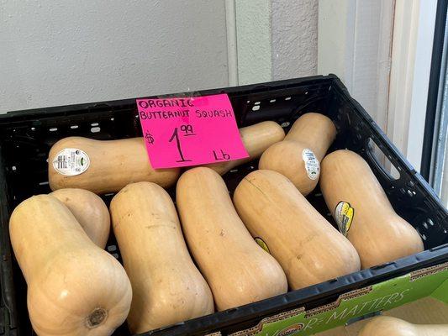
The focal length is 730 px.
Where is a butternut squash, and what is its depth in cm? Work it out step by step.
Location: (157, 259)
Opposite edges: (134, 184), (176, 322)
Size in pixels = sqrt((176 - 134)**2 + (322 - 184)**2) = 144 px
True size ~ 18.9 cm
Distance from the camera = focal length * true size / size in pixels = 730 * 18.9 / 144 = 95.8 cm
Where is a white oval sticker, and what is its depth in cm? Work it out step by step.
Location: (71, 161)
Opposite edges: (53, 163), (89, 160)
Size in pixels = sqrt((89 - 53)**2 + (163 - 160)**2) = 36 px
True size ~ 5.3 cm
Distance from the camera = focal length * true size / size in pixels = 730 * 5.3 / 36 = 107.5 cm
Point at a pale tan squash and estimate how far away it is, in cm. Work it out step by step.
Location: (224, 243)
Opposite edges: (184, 174), (258, 300)
Size in pixels = sqrt((258 - 184)**2 + (300 - 174)**2) = 146 px
True size ~ 19.8 cm
Distance from the camera = focal length * true size / size in pixels = 730 * 19.8 / 146 = 99.0 cm
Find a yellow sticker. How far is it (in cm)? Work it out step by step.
Location: (344, 217)
Opposite edges: (343, 201), (345, 235)
Size in pixels = sqrt((345 - 343)**2 + (235 - 201)**2) = 34 px
True size ~ 5.1 cm
Distance from the camera = focal length * true size / size in pixels = 730 * 5.1 / 34 = 109.5 cm
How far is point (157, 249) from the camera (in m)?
0.970
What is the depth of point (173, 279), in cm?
92.2
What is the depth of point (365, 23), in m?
1.248
